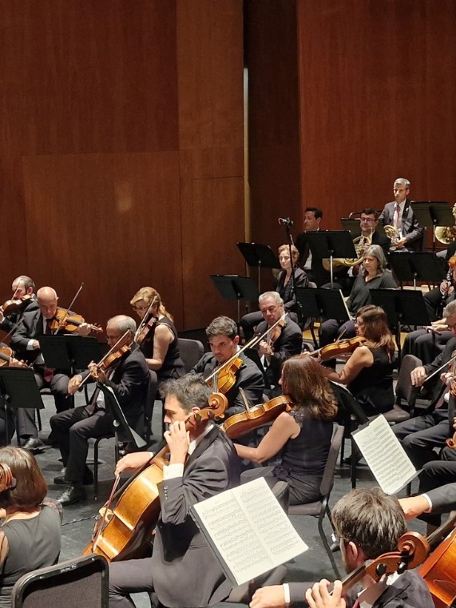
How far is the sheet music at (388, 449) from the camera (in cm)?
515.2
